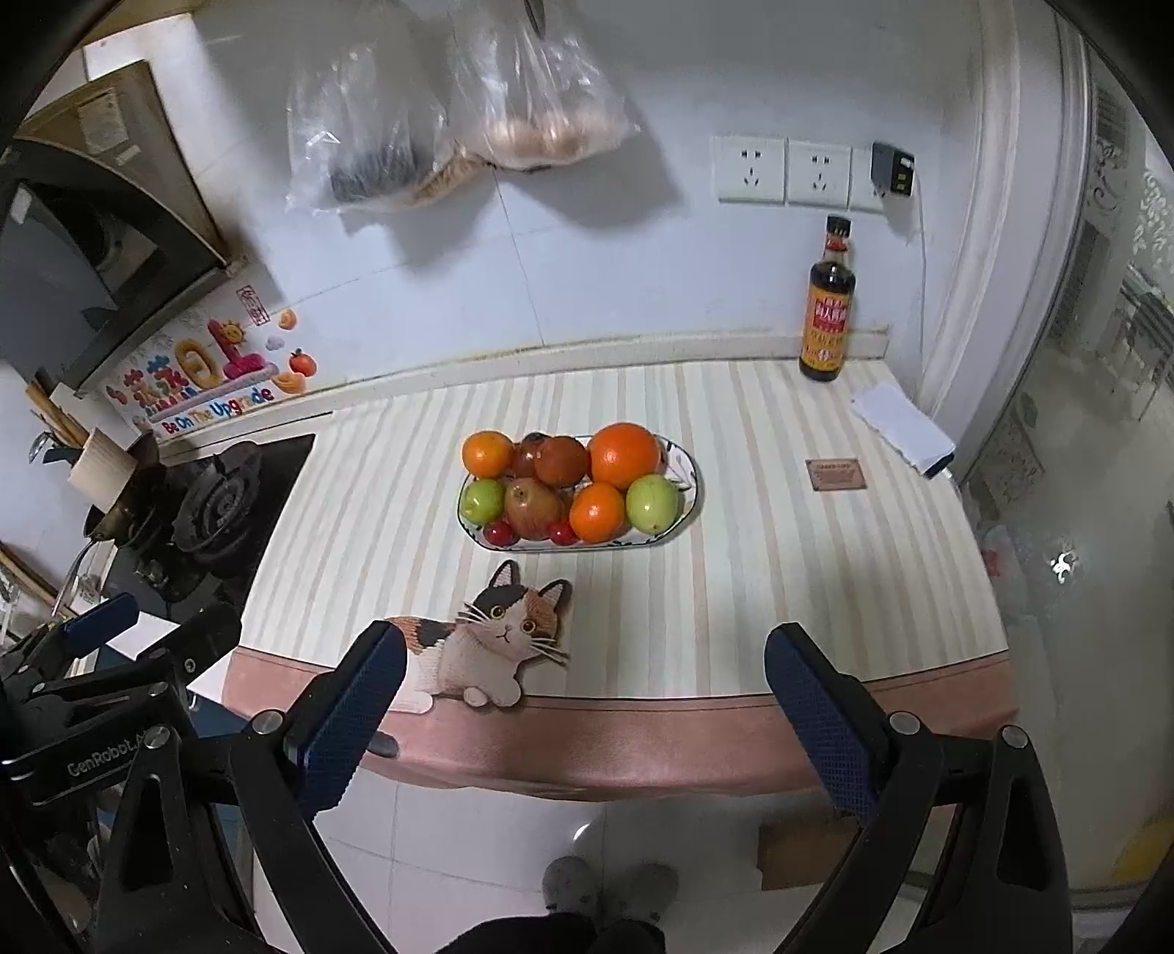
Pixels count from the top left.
Query: If the gripper were directly over the smaller red fruit seen at x=560, y=531 but should be over the sauce bottle seen at x=833, y=282, which way should it shift to correct the error, right or left?
Result: right
Query: Which way should the gripper drift, right or left, to steer clear of the sauce bottle seen at x=833, y=282?
Result: left
